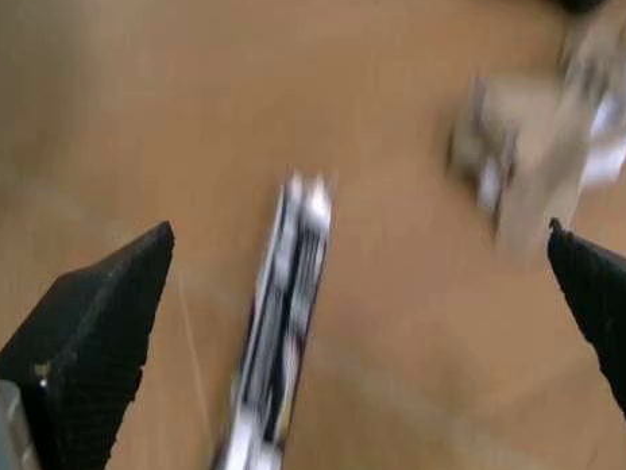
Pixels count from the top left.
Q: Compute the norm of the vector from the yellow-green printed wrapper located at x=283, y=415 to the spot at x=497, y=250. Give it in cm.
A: Yellow-green printed wrapper not visible
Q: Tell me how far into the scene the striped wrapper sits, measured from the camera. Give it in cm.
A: 24.8 centimetres
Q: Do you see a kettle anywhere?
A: No
